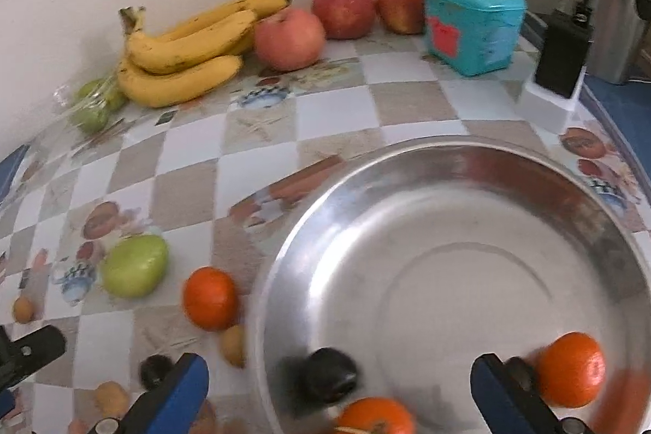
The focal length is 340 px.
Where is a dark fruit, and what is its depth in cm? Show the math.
Pixel: (331, 375)
Endpoints: (313, 352), (344, 397)
Size in the image = √((344 − 313)² + (397 − 352)²) = 55 px
Real size ≈ 2.8 cm
Depth = focal length × real size / size in the image = 340 × 2.8 / 55 = 17.3 cm
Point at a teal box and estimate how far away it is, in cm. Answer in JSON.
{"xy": [473, 17], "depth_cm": 21.1}
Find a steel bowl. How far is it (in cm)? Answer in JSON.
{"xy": [440, 251], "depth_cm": 19.8}
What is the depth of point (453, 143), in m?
0.192
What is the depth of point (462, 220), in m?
0.204
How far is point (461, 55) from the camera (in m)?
0.253
